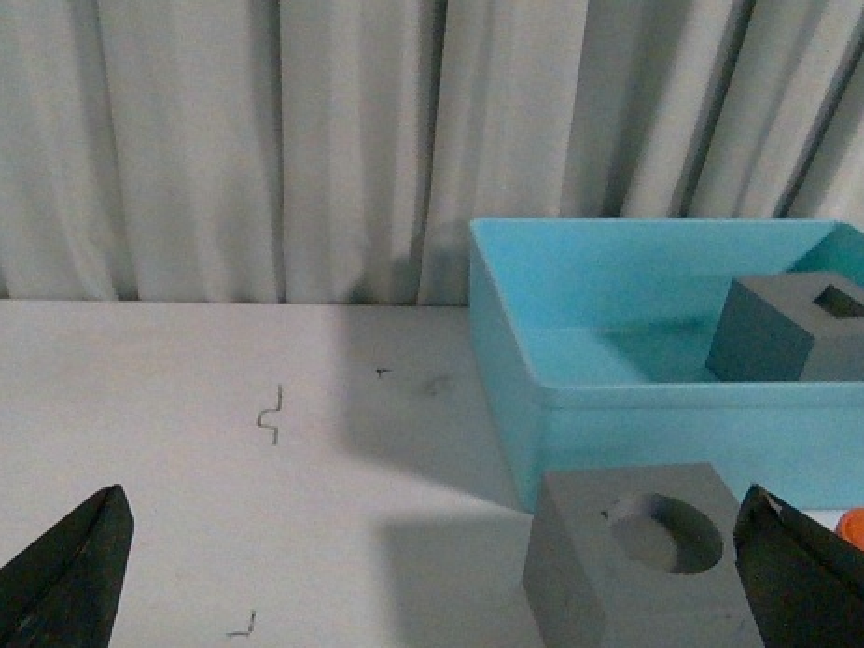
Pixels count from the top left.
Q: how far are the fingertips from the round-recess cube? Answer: The gap from the gripper tips to the round-recess cube is around 24.6 centimeters.
